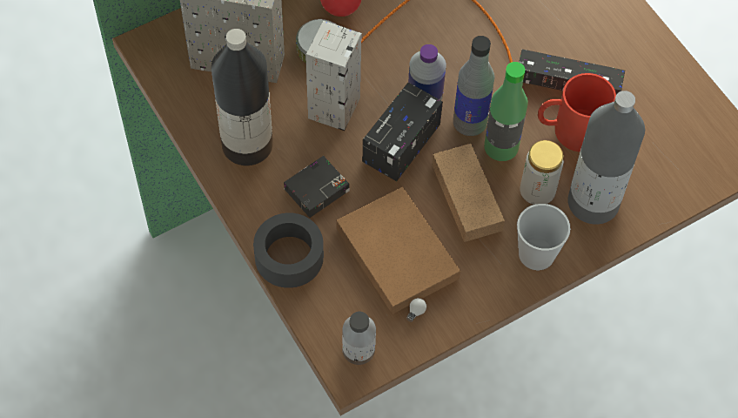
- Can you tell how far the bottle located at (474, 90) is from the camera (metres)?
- 2.38 m
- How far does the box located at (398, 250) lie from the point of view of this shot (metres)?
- 2.36 m
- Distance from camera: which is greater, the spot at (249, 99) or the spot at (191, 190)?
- the spot at (191, 190)
